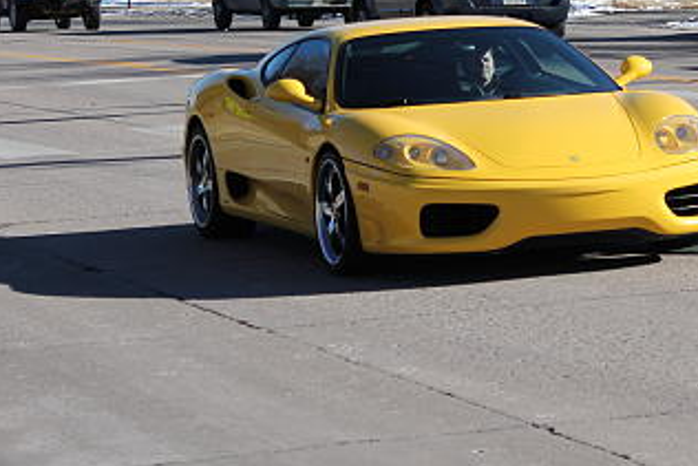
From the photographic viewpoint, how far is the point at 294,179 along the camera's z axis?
11118 mm

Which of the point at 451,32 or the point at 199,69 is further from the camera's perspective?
the point at 199,69

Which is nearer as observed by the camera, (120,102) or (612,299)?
(612,299)

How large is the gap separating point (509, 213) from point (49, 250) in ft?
10.8

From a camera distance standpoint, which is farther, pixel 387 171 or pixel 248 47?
pixel 248 47

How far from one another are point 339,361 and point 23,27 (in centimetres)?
3765

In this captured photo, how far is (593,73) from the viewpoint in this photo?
11.2 meters

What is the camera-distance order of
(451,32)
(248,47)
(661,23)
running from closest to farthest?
1. (451,32)
2. (248,47)
3. (661,23)

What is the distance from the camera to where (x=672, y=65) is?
2638 cm

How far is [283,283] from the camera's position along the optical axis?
10633 mm

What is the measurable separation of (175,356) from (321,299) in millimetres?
1397

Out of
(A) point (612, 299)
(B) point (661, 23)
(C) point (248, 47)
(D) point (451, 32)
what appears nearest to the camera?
(A) point (612, 299)

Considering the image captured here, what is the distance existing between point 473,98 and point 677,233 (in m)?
1.37

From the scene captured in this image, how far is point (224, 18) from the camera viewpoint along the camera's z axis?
42.1 meters

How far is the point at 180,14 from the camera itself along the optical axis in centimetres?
5668

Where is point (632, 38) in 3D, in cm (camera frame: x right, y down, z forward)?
(453, -310, 3391)

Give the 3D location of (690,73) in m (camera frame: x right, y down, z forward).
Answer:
(3.95, -1.84, 24.58)

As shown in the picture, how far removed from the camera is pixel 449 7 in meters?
29.4

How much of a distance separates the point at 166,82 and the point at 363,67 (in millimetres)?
14959

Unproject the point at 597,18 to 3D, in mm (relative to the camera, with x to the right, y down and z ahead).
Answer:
(5129, -4422, 43880)

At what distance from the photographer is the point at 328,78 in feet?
36.7

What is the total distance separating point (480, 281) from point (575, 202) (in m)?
0.70

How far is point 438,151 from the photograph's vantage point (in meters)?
10.1
